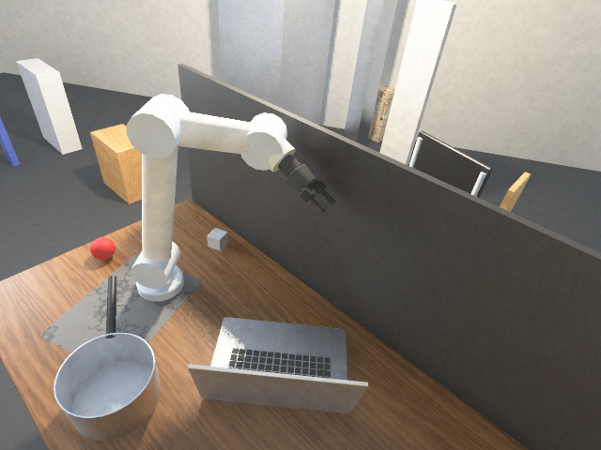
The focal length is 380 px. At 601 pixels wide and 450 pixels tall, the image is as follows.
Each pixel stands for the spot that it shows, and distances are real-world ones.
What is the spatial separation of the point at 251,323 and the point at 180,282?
10.13 inches

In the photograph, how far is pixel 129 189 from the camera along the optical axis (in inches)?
100.87

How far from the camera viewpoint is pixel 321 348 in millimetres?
1040

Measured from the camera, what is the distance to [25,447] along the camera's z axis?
142.0 centimetres

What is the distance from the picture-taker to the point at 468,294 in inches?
33.25

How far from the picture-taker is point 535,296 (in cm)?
74.0

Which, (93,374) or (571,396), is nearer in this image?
(571,396)

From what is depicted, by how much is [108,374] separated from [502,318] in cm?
93.2

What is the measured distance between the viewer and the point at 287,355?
39.82 inches

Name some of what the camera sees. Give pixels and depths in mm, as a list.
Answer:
- laptop (283, 357): 1006 mm
- block (217, 239): 1291 mm
- pot (109, 381): 924 mm

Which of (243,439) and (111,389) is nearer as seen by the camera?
(243,439)

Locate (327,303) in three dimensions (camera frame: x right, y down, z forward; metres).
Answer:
(0.083, 0.244, 1.181)

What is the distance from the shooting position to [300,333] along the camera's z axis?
1071mm

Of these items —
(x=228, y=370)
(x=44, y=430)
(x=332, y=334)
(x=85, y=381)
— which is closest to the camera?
(x=228, y=370)

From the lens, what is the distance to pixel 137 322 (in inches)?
41.97

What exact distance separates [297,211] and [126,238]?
0.638 metres

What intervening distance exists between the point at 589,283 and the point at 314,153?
63.9 cm

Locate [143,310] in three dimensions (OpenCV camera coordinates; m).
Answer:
(-0.456, 0.249, 1.097)
